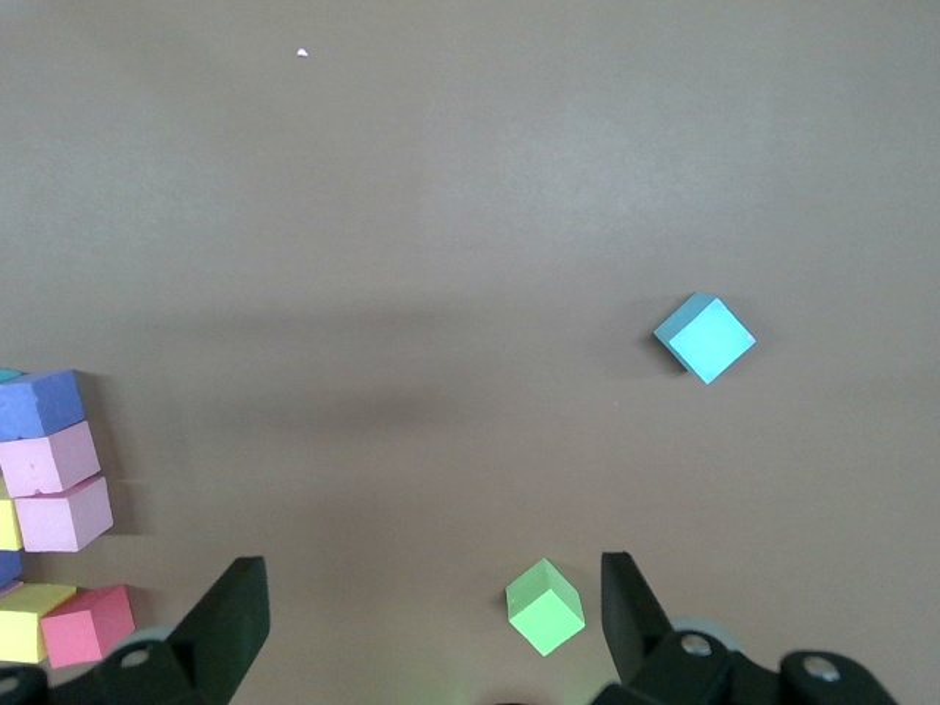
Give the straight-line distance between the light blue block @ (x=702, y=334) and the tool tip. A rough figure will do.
Approximately 17 inches.

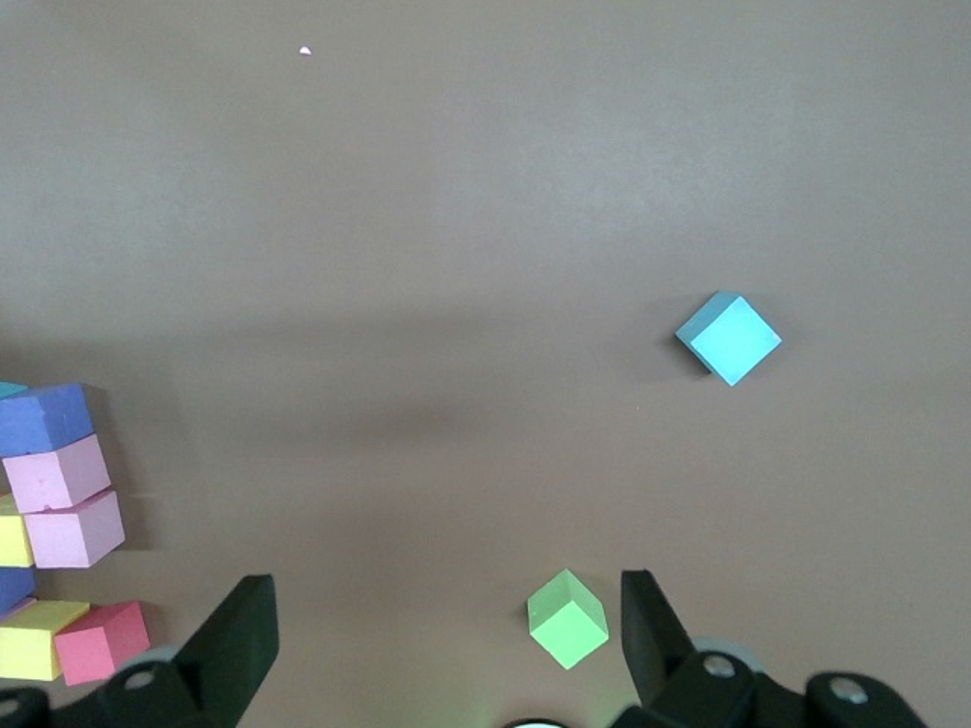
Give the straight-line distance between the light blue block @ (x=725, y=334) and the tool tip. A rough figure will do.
Approximately 17 inches.

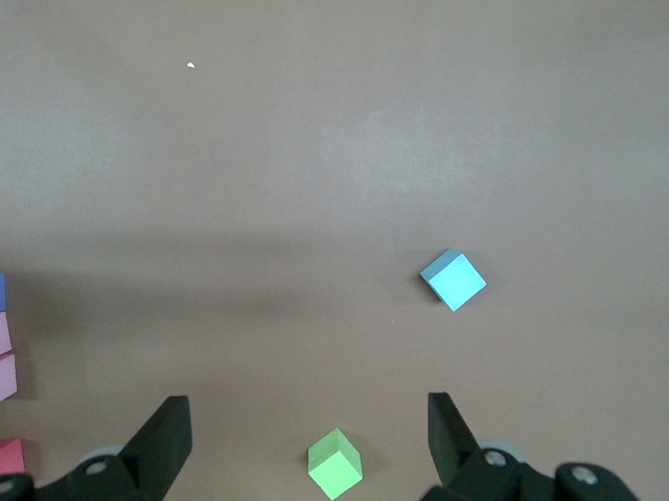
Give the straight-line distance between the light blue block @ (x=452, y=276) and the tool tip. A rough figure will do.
Approximately 17 inches.

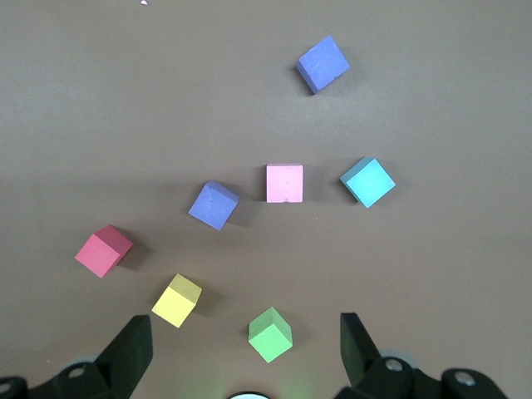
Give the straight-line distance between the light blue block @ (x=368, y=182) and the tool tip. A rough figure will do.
Approximately 16 inches.

